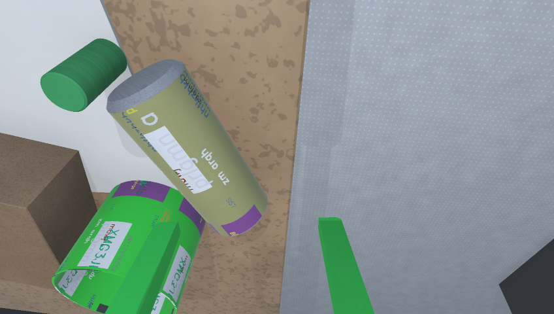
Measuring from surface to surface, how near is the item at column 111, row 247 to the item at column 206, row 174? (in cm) 3.4
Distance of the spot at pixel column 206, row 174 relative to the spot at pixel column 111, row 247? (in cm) 10.7
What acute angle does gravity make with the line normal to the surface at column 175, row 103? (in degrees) 54
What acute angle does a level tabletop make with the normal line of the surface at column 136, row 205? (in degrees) 0
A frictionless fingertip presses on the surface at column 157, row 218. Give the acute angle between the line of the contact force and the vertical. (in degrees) 90
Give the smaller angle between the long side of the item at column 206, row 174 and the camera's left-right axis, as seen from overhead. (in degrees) 68
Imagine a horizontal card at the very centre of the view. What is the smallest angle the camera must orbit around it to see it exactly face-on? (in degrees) 43
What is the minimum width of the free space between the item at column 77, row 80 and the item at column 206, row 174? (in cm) 0.4
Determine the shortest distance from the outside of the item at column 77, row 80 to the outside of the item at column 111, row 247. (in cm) 11.1
